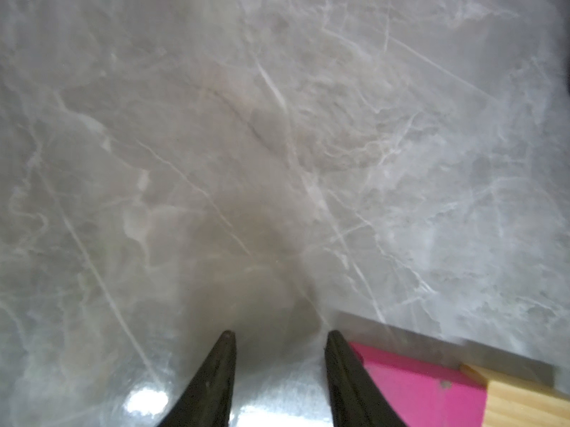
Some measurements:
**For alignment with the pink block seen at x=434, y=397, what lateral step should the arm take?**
Right 6cm

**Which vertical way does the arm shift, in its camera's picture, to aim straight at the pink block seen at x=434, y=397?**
Down

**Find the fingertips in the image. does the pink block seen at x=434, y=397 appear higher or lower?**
Lower

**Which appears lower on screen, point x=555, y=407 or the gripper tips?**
Point x=555, y=407

